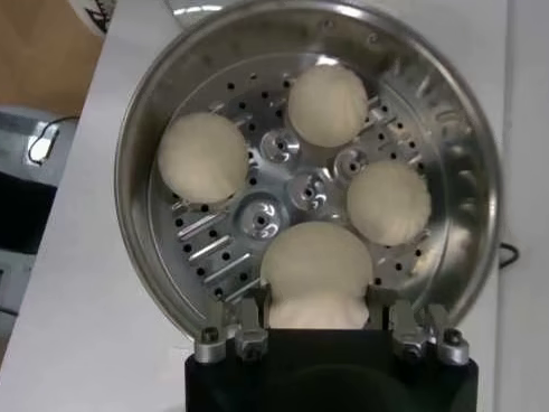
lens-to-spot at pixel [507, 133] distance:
53.3 cm
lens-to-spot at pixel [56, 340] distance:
42.9 cm
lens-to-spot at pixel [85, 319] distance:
43.6 cm
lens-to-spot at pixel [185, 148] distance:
27.8 cm
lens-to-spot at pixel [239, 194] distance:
32.6 cm
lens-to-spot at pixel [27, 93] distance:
125.6 cm
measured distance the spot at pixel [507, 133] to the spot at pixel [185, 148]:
49.8 cm
